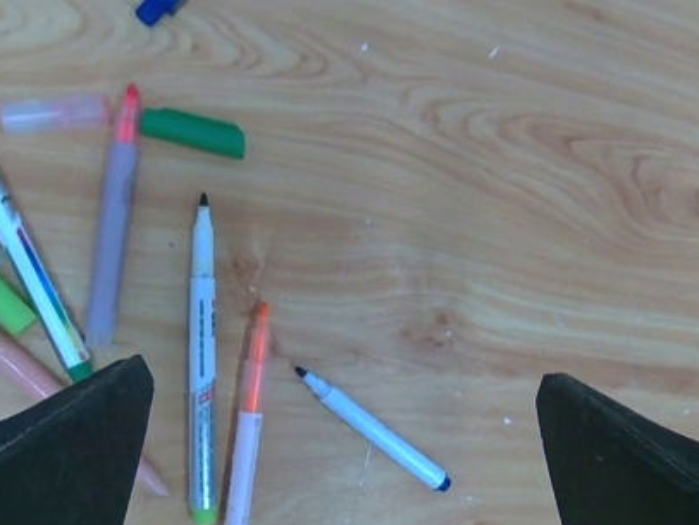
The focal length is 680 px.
Please tell me the depth of the pens @ (202, 358) as seen from the camera. Report lengths in cm. Digits only.
26.7

What's the depth of the table @ (644, 135) in this frame? Report lengths in cm. Digits only.
34.6

As seen in the photo, which lies farther from the camera: the surface at (453, 23) or the surface at (52, 475)?
surface at (453, 23)

